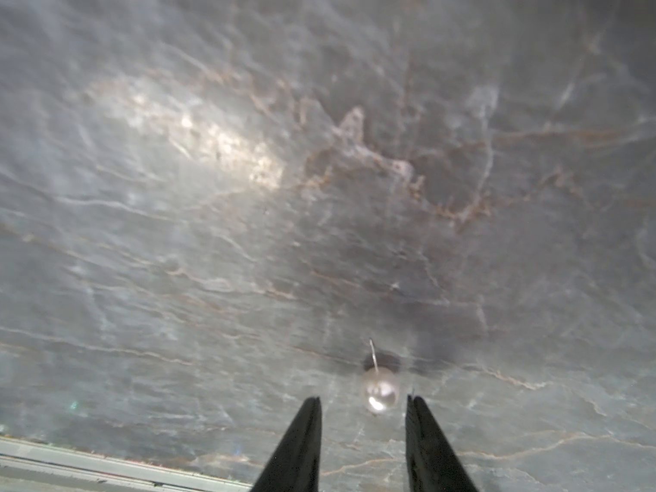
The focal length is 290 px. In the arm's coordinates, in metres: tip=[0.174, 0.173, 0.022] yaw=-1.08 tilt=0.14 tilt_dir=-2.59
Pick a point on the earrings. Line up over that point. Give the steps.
Earrings: pixel (379, 389)
Spot straight below the gripper: (362, 380)
Gap right in the image: about 0.006 m
Gap up in the image: about -0.001 m
Image right, in the arm's axes = (cos(yaw), sin(yaw)) = (cos(-1.08), sin(-1.08)) = (0.471, -0.882)
Image up, in the arm's axes = (-sin(yaw), cos(yaw)) = (0.882, 0.471)
Move = gap right * image right + gap up * image up = 0.006 * (0.471, -0.882) + (-0.001) * (0.882, 0.471) = (0.002, -0.006) m
Target = tip + move = (0.174, 0.173) + (0.002, -0.006) = (0.176, 0.167) m
Length of the move = sqrt(0.002^2 + (-0.006)^2) = 0.006 m
Lined up to begin with (within 0.02 m)? 0.006 < 0.02, so yes
